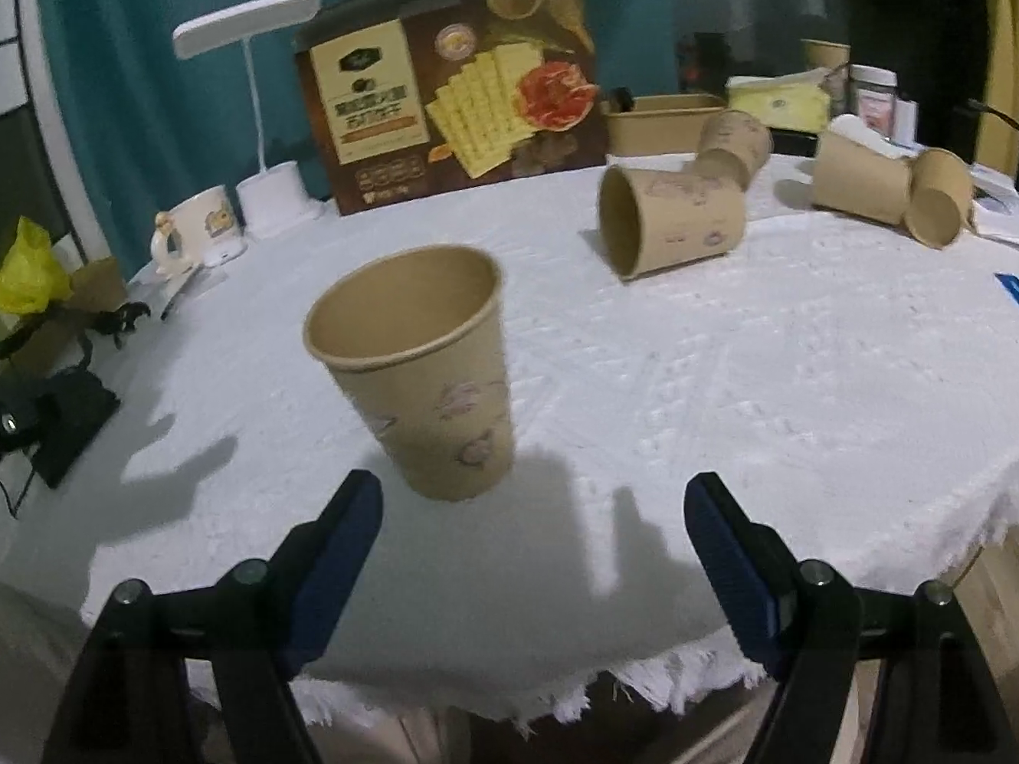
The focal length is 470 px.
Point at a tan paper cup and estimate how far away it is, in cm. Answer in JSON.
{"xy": [406, 334], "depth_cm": 19.6}
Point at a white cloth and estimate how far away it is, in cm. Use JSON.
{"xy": [861, 382], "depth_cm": 19.1}
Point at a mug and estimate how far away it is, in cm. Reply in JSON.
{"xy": [206, 230], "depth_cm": 48.7}
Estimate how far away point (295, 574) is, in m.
0.070
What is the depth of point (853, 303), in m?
0.238
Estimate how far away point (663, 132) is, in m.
0.501
